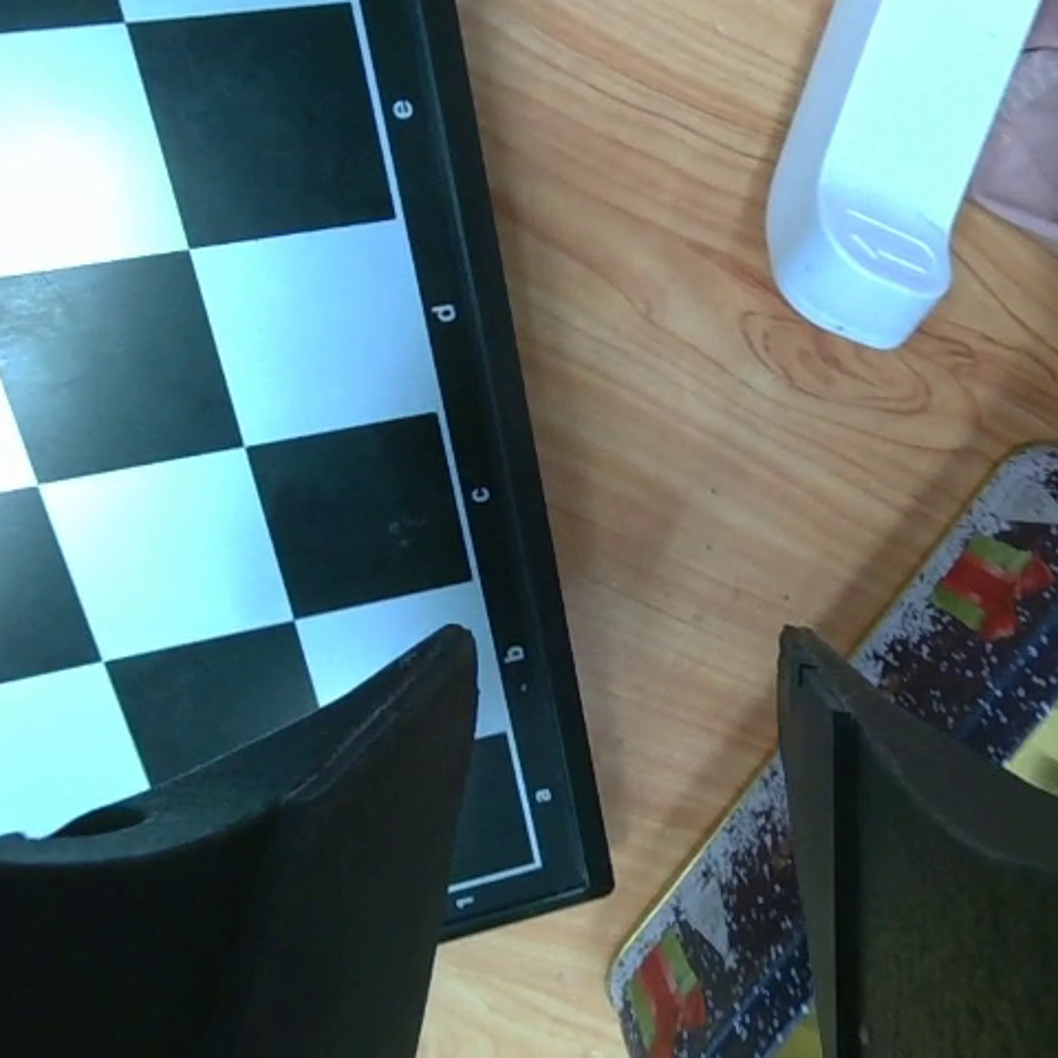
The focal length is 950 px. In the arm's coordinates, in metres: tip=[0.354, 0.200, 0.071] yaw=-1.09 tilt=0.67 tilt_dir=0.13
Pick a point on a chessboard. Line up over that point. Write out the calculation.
Chessboard: pixel (137, 450)
Going straight down, the gripper lands at: (573, 564)
Gap right in the image: about -0.073 m
Gap up in the image: about 0.029 m
Image right, in the arm's axes = (cos(yaw), sin(yaw)) = (cos(-1.09), sin(-1.09)) = (0.462, -0.887)
Image up, in the arm's axes = (-sin(yaw), cos(yaw)) = (0.887, 0.462)
Move = gap right * image right + gap up * image up = -0.073 * (0.462, -0.887) + 0.029 * (0.887, 0.462) = (-0.008, 0.078) m
Goal = tip + move = (0.354, 0.200) + (-0.008, 0.078) = (0.346, 0.278) m
Distance to move = sqrt((-0.008)^2 + 0.078^2) = 0.078 m
Lined up to begin with (within 0.02 m)? 0.078 >= 0.02, so no
